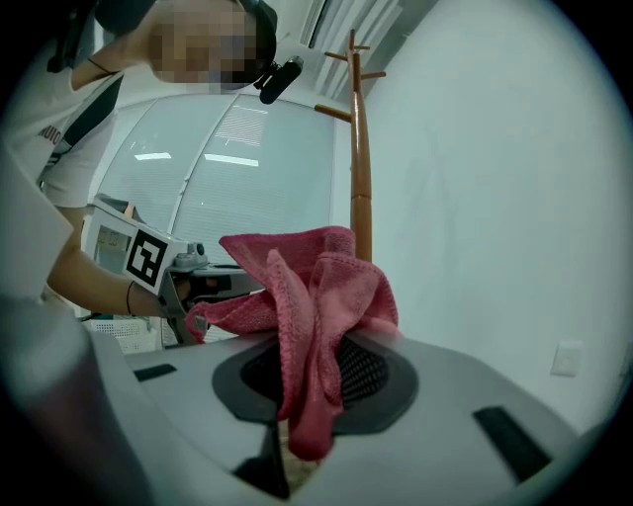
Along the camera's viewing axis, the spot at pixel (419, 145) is 62cm out.
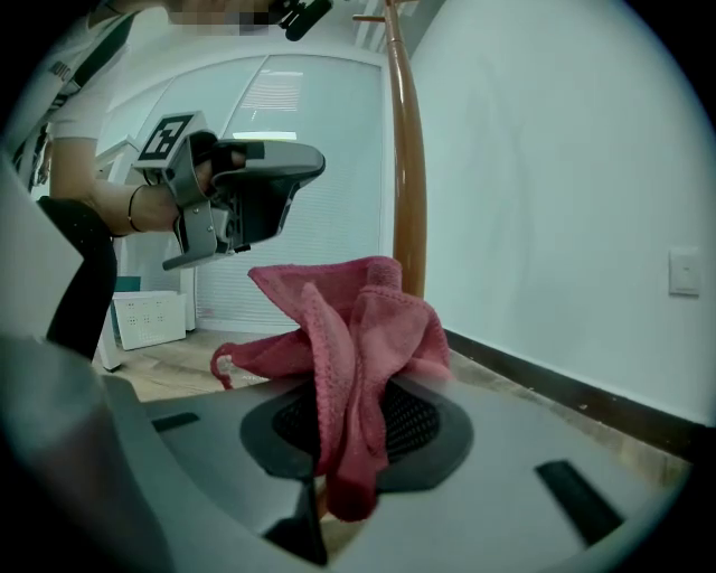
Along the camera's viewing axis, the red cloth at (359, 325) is 10cm out.
